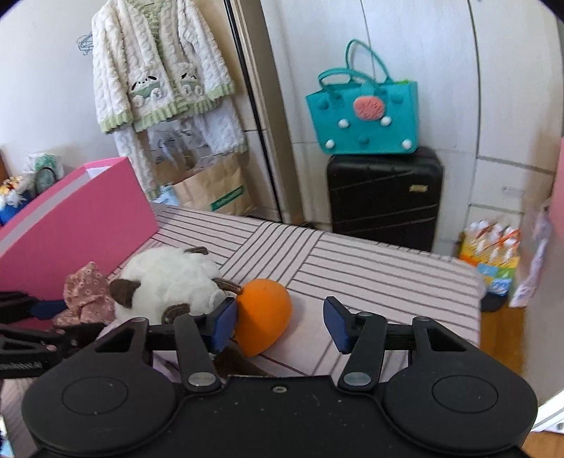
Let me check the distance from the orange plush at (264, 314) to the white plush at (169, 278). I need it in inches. Approximately 2.3in.
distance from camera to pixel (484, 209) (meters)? The camera is 0.746m from pixel (484, 209).
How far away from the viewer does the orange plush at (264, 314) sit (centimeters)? About 14.8cm.
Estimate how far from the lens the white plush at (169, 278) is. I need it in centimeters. It's roughly 13.8cm from the lens.
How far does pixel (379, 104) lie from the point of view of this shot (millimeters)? I'd say 575mm.
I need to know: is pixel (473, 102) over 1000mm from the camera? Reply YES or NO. NO
